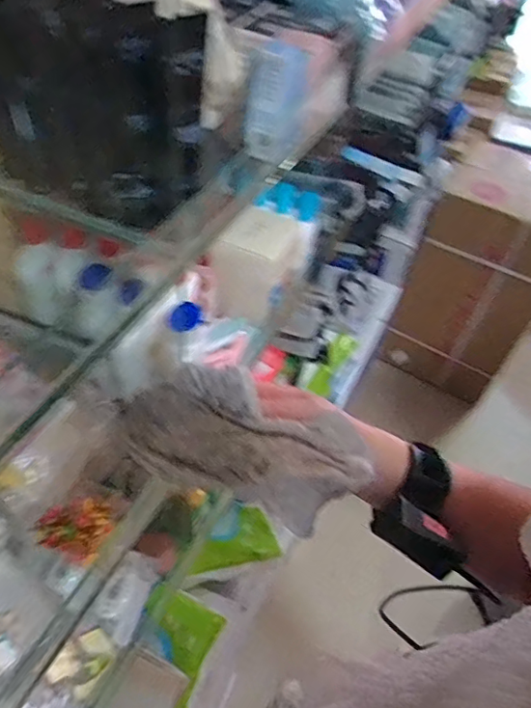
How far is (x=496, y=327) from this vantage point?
5.803 feet

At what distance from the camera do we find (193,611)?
32.49 inches

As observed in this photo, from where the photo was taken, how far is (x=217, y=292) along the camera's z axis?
64.5 centimetres

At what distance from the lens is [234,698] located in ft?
3.95

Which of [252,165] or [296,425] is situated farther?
[252,165]

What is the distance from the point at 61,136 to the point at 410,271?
4.529ft

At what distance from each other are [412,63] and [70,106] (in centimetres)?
88.8

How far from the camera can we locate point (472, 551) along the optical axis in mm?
429

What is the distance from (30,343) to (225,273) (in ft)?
0.76

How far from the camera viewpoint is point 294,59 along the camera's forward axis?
1.417 feet

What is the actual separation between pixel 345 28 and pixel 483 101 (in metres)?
2.08

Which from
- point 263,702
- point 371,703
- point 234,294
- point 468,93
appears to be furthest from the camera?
point 468,93

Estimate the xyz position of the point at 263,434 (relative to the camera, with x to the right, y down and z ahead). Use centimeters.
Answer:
(-0.2, 5.2, 35.4)

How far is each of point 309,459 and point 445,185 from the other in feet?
4.26

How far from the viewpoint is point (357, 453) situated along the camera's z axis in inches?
14.92

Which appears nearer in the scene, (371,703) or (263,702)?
(371,703)

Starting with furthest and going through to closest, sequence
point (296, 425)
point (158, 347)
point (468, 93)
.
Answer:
1. point (468, 93)
2. point (158, 347)
3. point (296, 425)

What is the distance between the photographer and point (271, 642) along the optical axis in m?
1.25

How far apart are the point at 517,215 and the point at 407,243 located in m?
0.30

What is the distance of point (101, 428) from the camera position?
477 mm

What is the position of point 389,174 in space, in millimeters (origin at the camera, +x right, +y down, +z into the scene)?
(195, -282, 854)

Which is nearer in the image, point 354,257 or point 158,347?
point 158,347

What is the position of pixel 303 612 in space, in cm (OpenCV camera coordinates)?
(8.8, 59.5, 125.6)
